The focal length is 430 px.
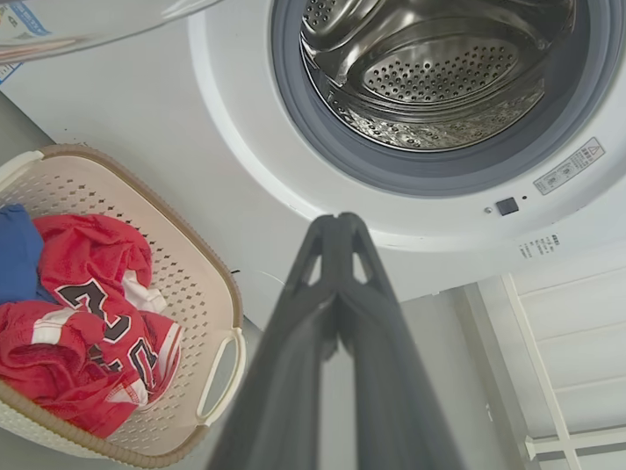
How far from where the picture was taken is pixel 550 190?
1.583 ft

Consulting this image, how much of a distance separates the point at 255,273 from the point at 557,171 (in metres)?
0.428

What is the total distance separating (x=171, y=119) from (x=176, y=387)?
310 mm

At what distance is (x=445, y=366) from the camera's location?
1491mm

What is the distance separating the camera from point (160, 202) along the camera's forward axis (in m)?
0.510

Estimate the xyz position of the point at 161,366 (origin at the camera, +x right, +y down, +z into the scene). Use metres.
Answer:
(-0.174, 0.152, 0.532)

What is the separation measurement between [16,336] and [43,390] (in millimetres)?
62

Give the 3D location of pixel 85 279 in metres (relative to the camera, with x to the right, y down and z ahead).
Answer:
(-0.230, 0.045, 0.466)

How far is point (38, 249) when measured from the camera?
0.459 meters

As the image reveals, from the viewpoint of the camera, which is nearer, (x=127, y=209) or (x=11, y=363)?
(x=11, y=363)

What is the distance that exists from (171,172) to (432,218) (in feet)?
1.089

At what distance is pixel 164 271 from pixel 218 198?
0.381 feet

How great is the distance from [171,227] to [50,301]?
14.0cm

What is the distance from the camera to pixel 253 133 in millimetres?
508

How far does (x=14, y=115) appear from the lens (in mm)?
551

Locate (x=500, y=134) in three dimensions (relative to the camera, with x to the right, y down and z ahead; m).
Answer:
(0.218, -0.117, 0.481)

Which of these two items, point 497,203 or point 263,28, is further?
point 497,203

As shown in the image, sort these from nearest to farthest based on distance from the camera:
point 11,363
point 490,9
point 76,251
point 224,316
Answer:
point 11,363 < point 76,251 < point 224,316 < point 490,9

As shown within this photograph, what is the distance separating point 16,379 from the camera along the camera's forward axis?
1.318ft

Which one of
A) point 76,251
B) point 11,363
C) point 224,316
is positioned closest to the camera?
point 11,363

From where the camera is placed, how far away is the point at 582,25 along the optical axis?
361 mm

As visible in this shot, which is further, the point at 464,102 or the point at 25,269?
the point at 464,102

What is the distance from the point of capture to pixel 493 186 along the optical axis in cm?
49.8
